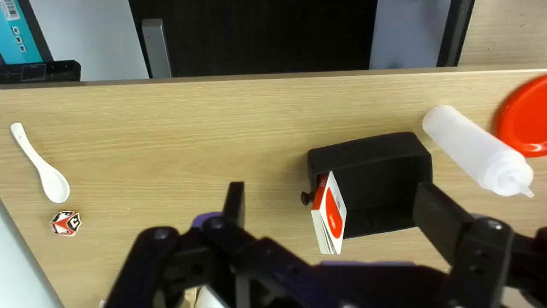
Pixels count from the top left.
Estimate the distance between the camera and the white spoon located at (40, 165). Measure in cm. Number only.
48.8
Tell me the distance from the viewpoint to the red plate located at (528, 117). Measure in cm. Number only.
47.3
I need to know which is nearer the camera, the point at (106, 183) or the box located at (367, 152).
box located at (367, 152)
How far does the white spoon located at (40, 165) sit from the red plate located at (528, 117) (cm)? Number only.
75.0
